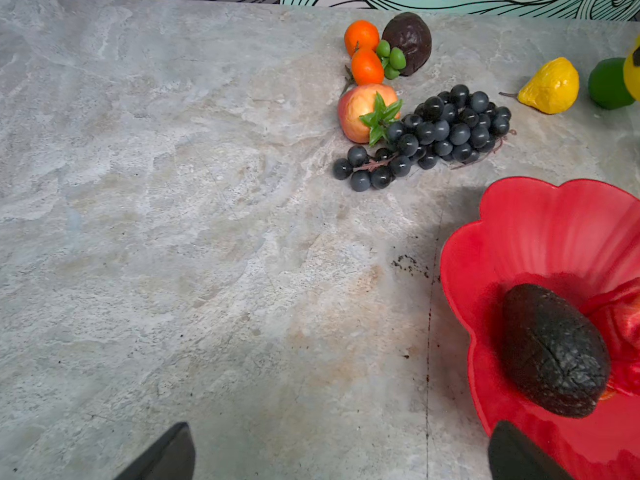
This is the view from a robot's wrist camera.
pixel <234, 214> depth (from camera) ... 28cm
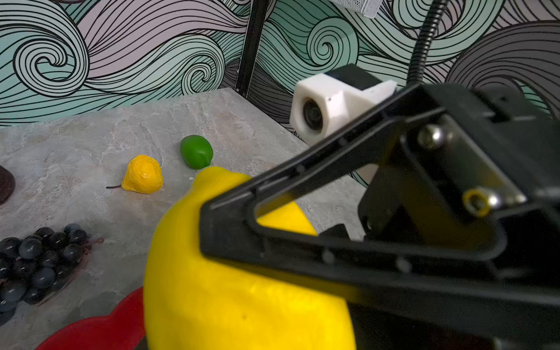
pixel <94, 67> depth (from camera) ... 47cm
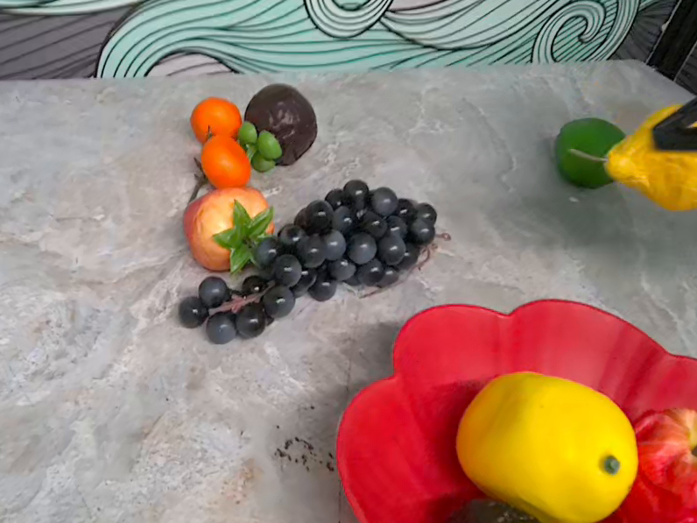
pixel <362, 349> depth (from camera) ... 38cm
